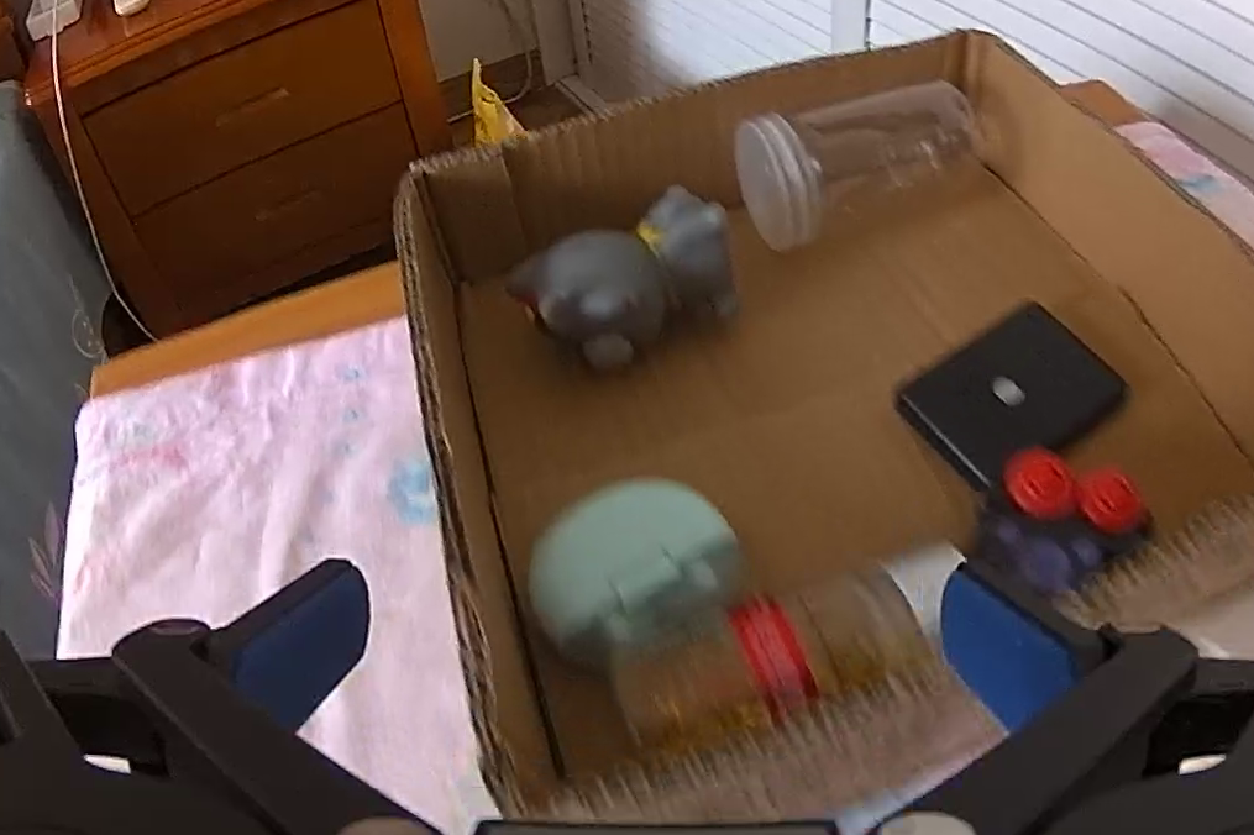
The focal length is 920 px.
The grey lid @ <780, 183> width, in metres?
Approx. 0.031 metres
Of the mint-green rounded case @ <630, 562> and the flat black square case @ <1013, 395>, which sits deeper in the scene?
The flat black square case
If you measured straight from the grey plastic animal figurine @ <630, 284> to the mint-green rounded case @ <630, 562> with a ruler, what would you get, in metres?
Approx. 0.097 metres
Guess how far the grey plastic animal figurine @ <630, 284> is from the lens. Use metres.
Approx. 0.300 metres
